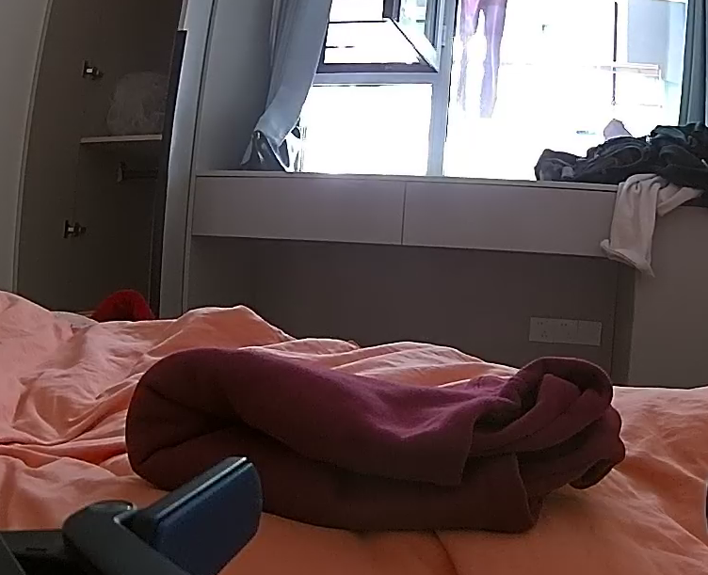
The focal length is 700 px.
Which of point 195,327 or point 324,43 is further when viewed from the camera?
point 324,43

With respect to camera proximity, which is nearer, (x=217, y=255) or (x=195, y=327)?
(x=195, y=327)

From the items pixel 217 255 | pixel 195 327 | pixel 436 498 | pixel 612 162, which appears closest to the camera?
pixel 436 498

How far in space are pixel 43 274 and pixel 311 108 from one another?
1.211 metres

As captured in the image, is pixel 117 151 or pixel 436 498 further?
pixel 117 151

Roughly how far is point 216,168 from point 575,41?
1.517 meters

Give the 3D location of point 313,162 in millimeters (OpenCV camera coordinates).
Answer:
(-167, -487, 2723)

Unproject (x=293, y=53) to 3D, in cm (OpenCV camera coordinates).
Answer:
(-24.0, -84.2, 244.1)

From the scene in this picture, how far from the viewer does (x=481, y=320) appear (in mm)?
2421

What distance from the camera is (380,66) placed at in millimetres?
2639

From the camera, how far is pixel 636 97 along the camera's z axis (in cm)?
251.7

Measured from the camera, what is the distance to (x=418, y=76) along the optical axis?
2596mm

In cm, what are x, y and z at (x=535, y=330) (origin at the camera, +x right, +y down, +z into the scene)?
(62.5, 15.0, 237.1)

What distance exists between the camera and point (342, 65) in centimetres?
266.4

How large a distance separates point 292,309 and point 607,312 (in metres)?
1.135

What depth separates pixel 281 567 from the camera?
26.3cm

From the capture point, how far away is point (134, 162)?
98.11 inches

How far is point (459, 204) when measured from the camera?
1.940m

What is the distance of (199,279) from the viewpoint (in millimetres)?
2193

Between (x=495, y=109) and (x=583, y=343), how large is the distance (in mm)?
995

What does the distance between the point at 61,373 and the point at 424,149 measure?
6.837 ft

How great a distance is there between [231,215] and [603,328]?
1298 mm

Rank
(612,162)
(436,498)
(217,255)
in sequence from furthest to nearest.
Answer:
(217,255)
(612,162)
(436,498)
